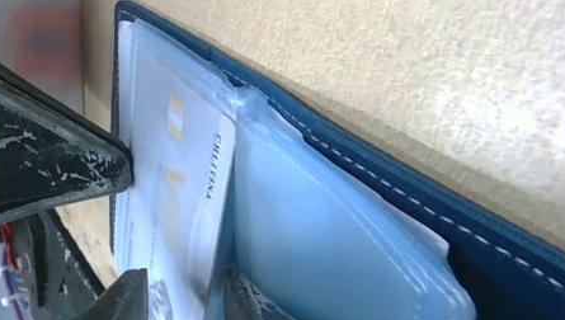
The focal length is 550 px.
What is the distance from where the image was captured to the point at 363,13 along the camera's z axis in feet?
0.338

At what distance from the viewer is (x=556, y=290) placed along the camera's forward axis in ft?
0.268

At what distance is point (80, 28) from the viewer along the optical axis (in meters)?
0.213

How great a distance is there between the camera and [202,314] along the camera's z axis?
0.487 ft

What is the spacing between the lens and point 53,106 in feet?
0.524

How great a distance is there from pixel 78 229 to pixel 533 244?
244mm

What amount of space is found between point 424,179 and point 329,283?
0.090 ft

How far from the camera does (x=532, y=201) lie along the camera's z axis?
0.281 ft

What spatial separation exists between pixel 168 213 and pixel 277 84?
0.184 feet

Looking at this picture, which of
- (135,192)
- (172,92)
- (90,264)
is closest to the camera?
(172,92)

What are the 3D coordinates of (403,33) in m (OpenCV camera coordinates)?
(0.019, -0.021, 0.098)

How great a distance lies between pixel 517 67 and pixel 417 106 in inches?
0.70

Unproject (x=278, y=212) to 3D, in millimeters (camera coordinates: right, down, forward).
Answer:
(-1, 11, 118)

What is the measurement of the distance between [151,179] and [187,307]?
3.9 centimetres

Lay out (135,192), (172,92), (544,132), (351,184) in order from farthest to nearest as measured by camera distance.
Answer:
1. (135,192)
2. (172,92)
3. (351,184)
4. (544,132)

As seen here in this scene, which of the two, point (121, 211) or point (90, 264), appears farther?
point (90, 264)

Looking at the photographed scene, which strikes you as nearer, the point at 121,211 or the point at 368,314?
the point at 368,314

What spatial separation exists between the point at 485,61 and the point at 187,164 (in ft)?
0.260

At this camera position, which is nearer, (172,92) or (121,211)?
(172,92)

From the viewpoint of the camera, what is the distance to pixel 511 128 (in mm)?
86

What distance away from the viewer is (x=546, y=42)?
80 mm

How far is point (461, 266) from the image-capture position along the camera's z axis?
9.3 centimetres

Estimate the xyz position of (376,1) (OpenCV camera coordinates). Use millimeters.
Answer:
(16, -27, 100)
